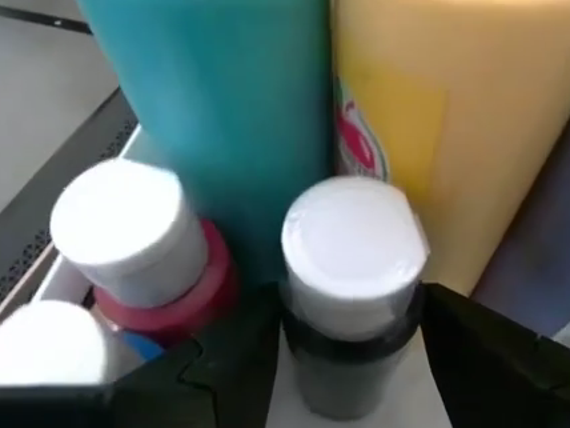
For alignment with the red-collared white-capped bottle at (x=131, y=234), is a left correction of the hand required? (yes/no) Yes
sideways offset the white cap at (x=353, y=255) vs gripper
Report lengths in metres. left: 0.003
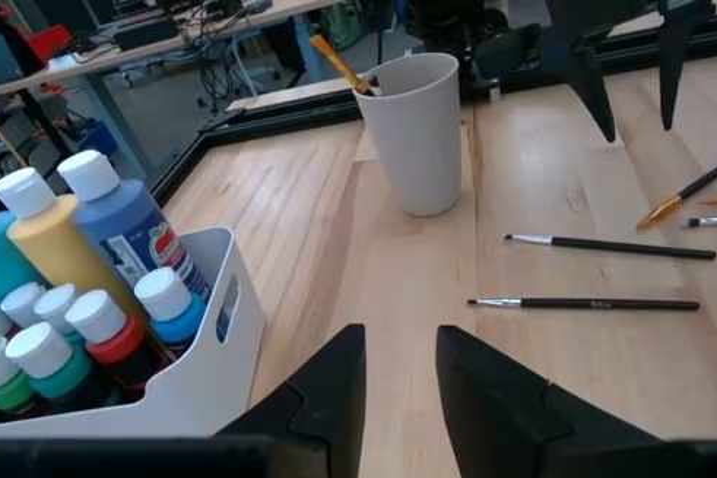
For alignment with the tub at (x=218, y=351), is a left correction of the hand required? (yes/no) Yes
